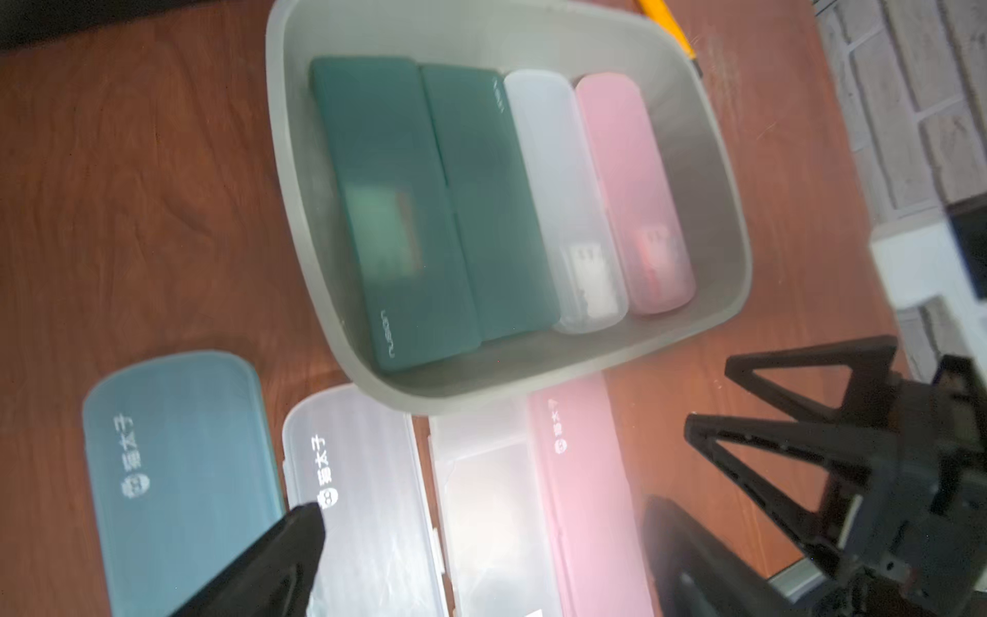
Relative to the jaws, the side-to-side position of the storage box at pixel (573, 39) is 7.5 cm right.
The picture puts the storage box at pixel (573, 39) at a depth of 29.3 cm.
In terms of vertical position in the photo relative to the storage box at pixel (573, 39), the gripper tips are further down.
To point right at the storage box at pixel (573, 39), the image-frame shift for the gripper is up.
